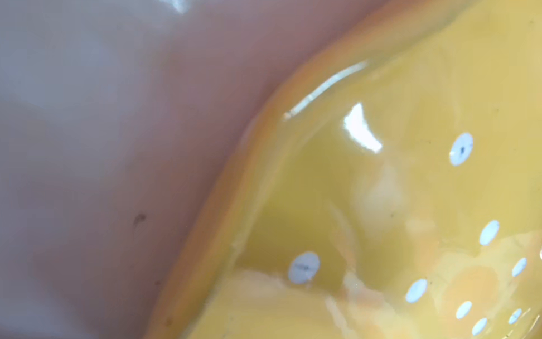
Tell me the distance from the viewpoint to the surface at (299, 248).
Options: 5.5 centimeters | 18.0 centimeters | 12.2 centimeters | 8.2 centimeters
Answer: 8.2 centimeters
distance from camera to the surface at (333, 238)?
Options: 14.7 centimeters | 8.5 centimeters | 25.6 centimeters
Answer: 8.5 centimeters
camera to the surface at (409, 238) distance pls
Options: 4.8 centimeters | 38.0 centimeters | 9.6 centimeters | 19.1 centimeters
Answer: 9.6 centimeters
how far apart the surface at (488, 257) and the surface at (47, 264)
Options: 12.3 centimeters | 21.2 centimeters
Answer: 12.3 centimeters
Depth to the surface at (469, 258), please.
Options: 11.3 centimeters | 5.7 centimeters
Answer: 11.3 centimeters
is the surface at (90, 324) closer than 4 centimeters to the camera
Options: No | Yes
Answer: No
